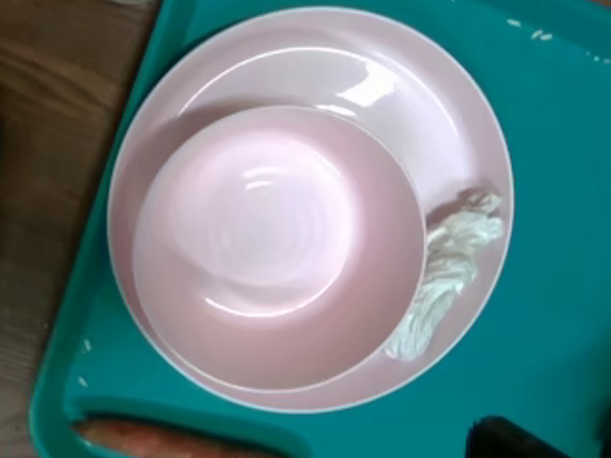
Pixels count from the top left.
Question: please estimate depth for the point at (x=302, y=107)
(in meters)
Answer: Depth: 0.273 m.

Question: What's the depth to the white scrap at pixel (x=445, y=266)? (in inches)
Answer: 11.9 in.

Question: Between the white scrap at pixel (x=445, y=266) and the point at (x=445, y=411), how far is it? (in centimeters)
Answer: It comes to 9.1 cm.

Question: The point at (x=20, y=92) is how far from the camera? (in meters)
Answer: Looks like 0.260 m.

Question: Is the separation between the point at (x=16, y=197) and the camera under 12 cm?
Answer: no

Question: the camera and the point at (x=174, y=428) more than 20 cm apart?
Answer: yes

